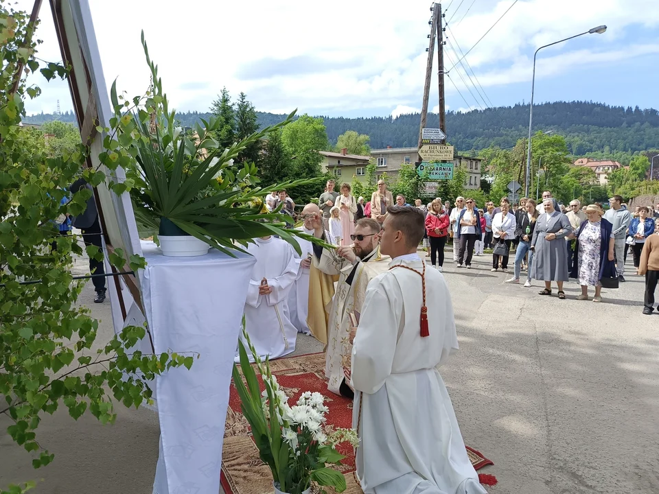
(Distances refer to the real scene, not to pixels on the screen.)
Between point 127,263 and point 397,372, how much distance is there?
1.65 meters

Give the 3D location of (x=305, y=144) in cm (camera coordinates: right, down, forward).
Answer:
(-340, -1474, 7500)

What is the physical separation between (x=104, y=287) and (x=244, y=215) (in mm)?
7077

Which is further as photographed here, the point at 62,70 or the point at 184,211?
the point at 184,211

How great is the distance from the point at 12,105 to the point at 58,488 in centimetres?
272

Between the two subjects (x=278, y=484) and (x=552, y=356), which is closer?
(x=278, y=484)

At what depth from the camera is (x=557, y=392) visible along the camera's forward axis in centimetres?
506

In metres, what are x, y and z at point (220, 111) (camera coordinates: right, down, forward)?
(-6.88, -8.57, 33.03)

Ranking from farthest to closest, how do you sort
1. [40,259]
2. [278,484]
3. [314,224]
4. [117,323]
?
[314,224] → [117,323] → [278,484] → [40,259]

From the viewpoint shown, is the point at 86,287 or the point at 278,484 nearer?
the point at 278,484

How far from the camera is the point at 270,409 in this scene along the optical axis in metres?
2.58

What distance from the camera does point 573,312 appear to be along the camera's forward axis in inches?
337

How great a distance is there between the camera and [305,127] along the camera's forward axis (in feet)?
243

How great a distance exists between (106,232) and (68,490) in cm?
162

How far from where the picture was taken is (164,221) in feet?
7.58

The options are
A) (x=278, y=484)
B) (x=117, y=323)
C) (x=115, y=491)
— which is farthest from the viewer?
(x=117, y=323)

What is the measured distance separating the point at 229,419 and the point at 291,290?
2999 millimetres

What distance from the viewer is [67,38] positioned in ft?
7.73

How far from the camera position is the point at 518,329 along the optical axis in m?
7.47

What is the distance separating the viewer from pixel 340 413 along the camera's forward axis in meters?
4.38

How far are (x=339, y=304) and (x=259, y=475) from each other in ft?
5.88

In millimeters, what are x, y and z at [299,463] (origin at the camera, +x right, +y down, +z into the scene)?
(-152, 1103, 2660)

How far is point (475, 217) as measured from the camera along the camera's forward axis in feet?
44.0
